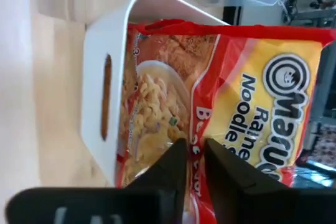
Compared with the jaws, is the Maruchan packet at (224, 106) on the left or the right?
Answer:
Right.
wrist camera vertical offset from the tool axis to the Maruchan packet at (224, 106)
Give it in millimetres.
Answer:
Up by 23mm.
